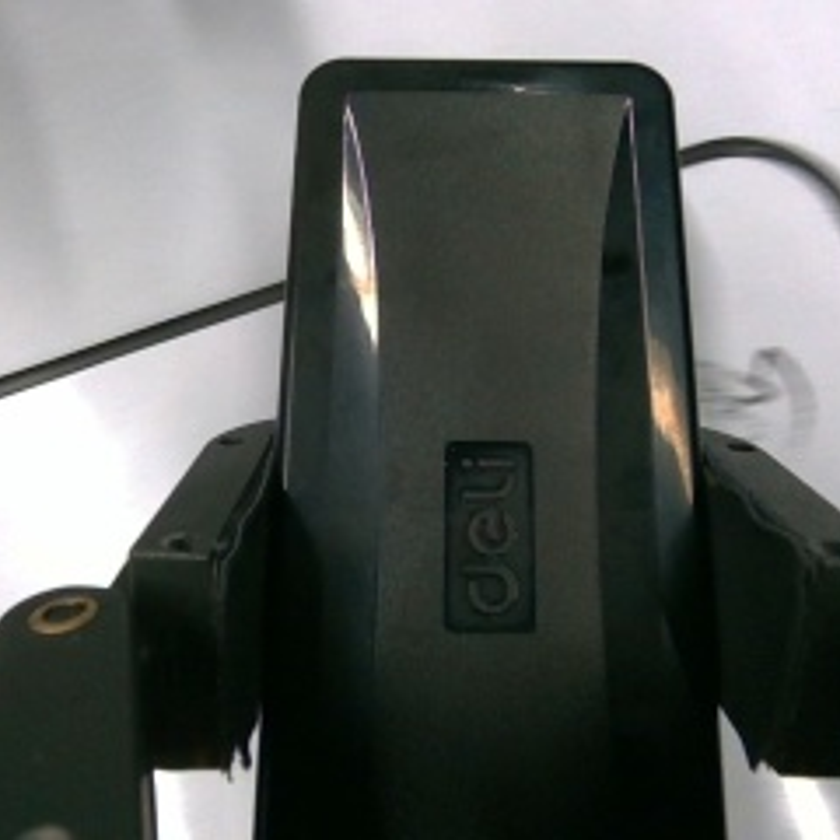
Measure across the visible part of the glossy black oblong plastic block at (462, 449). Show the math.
Physical size ≈ 4.3 cm
Opposite edges: (285, 449), (694, 449)
Size in the image = 694 - 285 = 409 px
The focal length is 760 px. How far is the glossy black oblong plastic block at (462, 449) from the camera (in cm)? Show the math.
Depth = focal length · physical size / size in the image = 760 · 4.3 / 409 = 8.0 cm
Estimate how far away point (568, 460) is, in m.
0.078
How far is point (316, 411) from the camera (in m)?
0.080
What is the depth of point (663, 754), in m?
0.071
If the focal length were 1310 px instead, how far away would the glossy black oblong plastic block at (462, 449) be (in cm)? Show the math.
Depth = focal length · physical size / size in the image = 1310 · 4.3 / 409 = 13.8 cm
